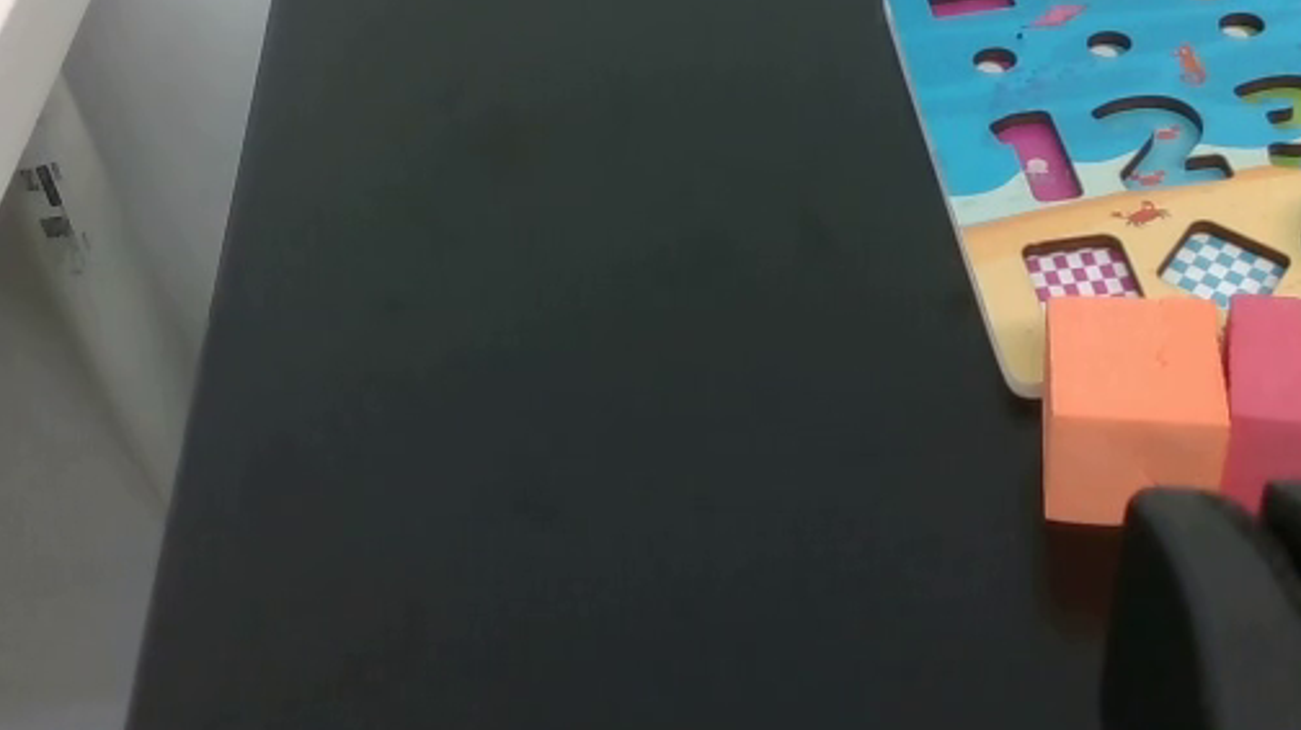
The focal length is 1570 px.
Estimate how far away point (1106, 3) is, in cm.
47.3
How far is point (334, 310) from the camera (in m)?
0.406
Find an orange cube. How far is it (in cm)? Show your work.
Position in the image: (1134, 365)
Opposite edges: (1044, 411), (1227, 411)
Apparent size = 1227 - 1044 = 183 px
Physical size ≈ 3.5 cm
Distance = focal length · physical size / apparent size = 1570 · 3.5 / 183 = 30.0 cm
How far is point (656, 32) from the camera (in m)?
0.491
